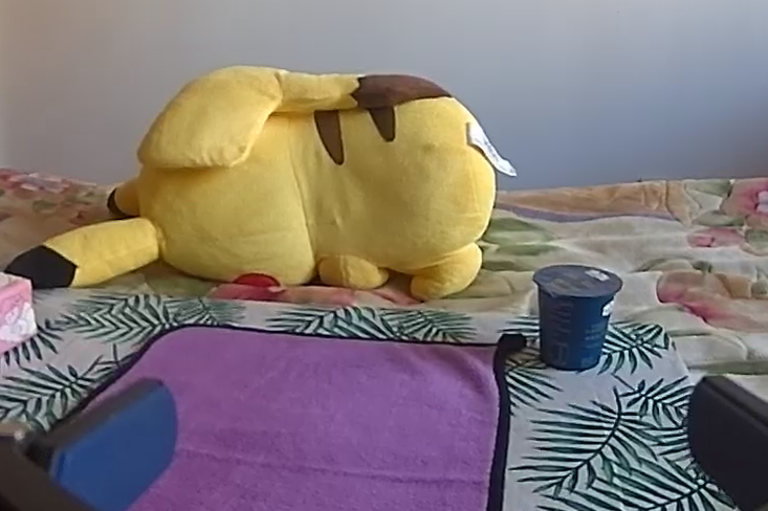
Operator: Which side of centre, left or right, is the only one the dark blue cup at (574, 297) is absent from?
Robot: left
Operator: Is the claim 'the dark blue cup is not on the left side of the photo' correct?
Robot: yes
